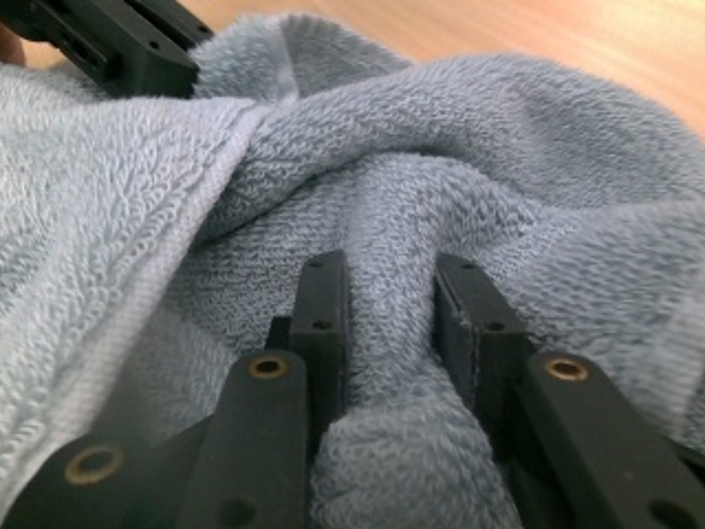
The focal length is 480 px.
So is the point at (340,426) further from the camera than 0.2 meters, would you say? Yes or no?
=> No
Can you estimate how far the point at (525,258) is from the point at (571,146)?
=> 0.035 meters
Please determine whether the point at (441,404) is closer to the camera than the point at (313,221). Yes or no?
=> Yes
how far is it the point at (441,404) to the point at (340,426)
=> 0.017 meters
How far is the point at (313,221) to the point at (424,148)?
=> 0.030 meters
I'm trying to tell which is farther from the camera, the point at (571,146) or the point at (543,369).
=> The point at (571,146)
